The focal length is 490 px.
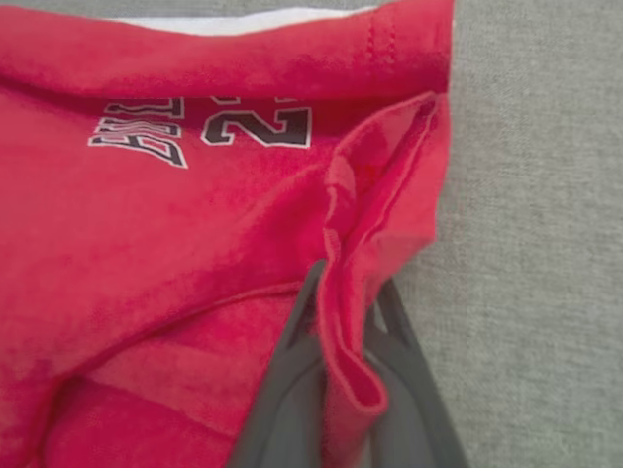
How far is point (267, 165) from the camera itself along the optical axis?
0.132 metres

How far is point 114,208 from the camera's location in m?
0.128

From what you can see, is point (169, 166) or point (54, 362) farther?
point (169, 166)

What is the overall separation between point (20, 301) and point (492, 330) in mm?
106

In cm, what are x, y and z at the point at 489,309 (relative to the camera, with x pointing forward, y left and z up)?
(11.2, -4.1, -1.8)

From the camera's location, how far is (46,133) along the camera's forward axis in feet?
0.479

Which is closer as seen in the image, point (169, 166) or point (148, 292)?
point (148, 292)

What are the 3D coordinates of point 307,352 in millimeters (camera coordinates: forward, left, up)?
(76, 1, -18)

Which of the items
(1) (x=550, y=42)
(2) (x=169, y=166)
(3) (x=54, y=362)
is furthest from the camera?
(1) (x=550, y=42)

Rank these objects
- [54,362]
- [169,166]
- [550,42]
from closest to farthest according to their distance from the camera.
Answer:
[54,362] < [169,166] < [550,42]

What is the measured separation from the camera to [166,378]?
106 mm

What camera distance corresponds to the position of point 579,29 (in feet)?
0.539

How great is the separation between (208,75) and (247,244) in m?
0.053

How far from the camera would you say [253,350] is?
0.106 meters

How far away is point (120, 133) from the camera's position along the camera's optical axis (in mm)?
144

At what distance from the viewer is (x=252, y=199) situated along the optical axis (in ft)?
0.409

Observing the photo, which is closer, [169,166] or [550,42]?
[169,166]

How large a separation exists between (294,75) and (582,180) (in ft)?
0.271

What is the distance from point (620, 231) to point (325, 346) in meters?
0.090

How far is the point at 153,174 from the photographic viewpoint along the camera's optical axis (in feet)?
0.440

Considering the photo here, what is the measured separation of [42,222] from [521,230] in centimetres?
12.1

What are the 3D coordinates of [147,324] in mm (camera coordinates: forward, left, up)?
(109, 36, -20)

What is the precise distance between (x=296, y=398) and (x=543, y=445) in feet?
0.197
